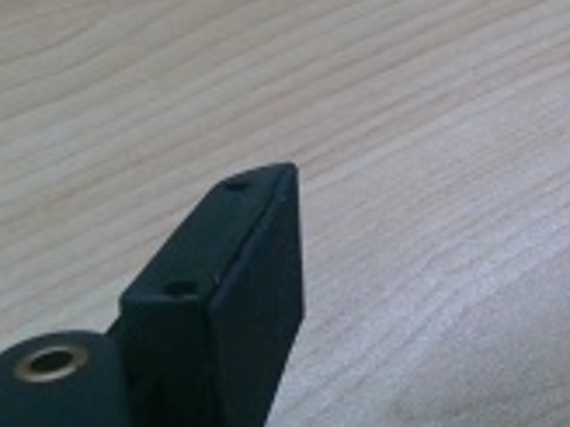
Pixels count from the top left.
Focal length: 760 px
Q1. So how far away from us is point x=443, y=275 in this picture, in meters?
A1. About 0.147 m.

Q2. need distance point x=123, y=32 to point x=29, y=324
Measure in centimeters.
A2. About 8.2 cm.

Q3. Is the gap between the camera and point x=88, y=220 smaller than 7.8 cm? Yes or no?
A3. No.

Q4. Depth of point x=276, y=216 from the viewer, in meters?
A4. About 0.091 m.

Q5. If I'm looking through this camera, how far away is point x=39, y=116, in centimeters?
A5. About 18.6 cm.

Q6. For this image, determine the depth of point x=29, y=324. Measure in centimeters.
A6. About 15.4 cm.

